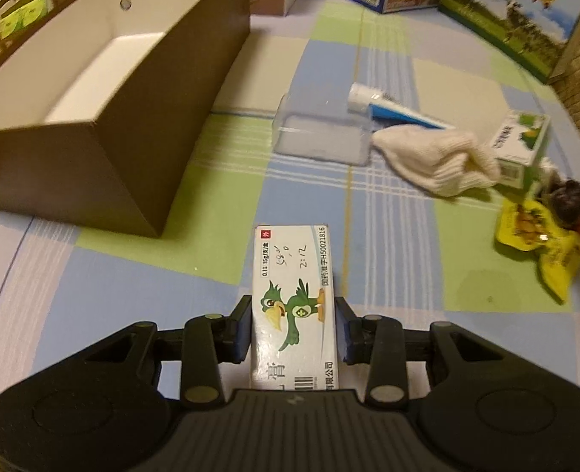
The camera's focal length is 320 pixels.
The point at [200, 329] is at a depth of 9 centimetres.
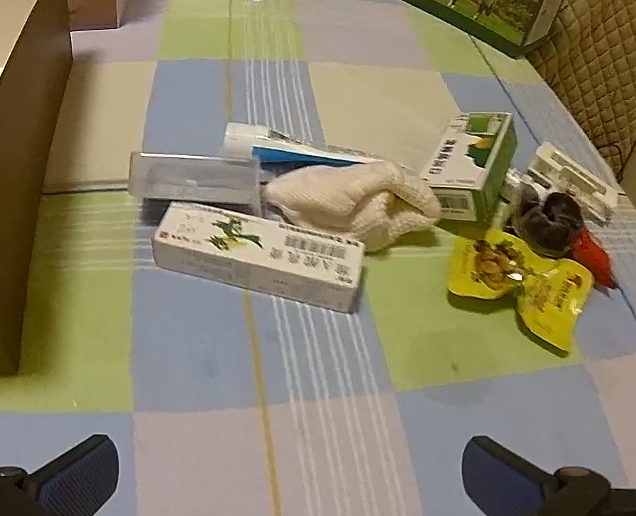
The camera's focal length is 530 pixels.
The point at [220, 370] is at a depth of 28 centimetres.
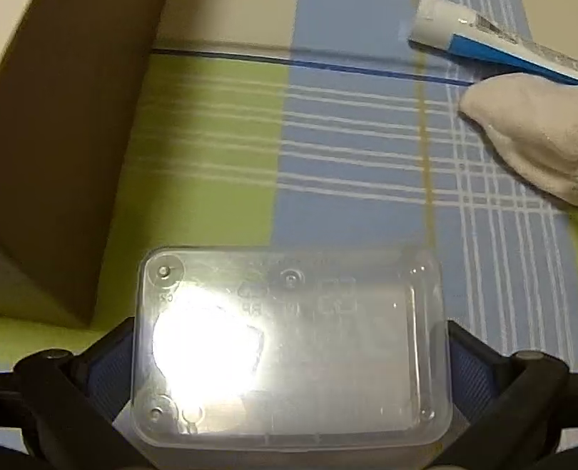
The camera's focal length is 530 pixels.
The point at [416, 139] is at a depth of 25 centimetres.
